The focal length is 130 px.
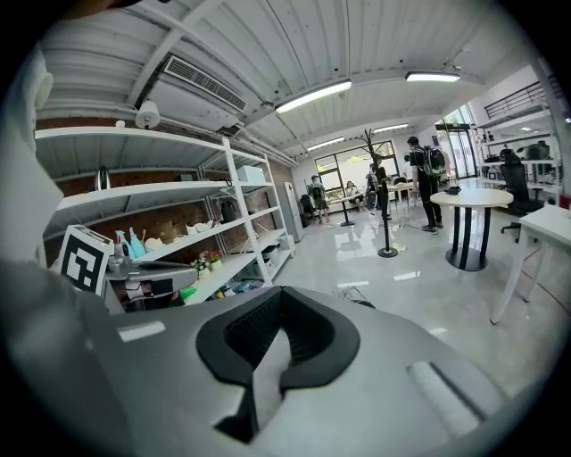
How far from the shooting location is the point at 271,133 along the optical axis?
3119mm

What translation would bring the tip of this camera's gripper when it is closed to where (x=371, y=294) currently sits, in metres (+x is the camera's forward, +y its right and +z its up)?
(0.995, 0.866, -0.610)

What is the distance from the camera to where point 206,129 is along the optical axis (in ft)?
5.432

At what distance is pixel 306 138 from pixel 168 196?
13.014ft

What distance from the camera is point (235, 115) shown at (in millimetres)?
2006

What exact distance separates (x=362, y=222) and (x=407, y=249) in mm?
1899

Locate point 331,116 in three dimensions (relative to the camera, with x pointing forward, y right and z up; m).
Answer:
(2.733, 1.199, 2.762)

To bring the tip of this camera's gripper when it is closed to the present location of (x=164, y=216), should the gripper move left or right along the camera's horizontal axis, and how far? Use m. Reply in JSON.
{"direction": "left", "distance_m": 1.288}

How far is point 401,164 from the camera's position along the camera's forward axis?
12.478 ft

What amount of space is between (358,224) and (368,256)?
1.815 meters

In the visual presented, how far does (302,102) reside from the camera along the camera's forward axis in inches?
61.90

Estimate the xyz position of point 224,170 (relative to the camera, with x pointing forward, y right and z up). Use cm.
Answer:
(206.3, -99.4, 93.0)

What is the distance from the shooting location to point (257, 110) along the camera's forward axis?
6.654 feet

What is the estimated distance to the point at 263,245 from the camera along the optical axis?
172.0 cm

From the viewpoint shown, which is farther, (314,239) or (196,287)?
(314,239)

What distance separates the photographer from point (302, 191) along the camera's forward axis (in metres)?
5.755

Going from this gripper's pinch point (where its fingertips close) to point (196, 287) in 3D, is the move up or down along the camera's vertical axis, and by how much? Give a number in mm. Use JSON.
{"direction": "down", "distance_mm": 442}

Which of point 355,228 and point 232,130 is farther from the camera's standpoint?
point 355,228

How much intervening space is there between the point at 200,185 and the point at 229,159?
566 mm

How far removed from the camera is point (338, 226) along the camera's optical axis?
3730mm

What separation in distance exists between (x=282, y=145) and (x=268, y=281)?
159.62 inches

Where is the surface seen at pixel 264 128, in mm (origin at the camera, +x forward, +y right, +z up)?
(2801, -458, 2330)

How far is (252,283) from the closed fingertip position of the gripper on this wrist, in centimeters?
156.0

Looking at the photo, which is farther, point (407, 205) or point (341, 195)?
point (341, 195)

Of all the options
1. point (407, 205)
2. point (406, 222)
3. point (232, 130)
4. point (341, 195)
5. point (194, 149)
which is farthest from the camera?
point (341, 195)

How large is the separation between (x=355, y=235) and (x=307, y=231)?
5.297ft

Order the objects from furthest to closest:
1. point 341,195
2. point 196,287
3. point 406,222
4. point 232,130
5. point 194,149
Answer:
point 341,195, point 406,222, point 232,130, point 194,149, point 196,287
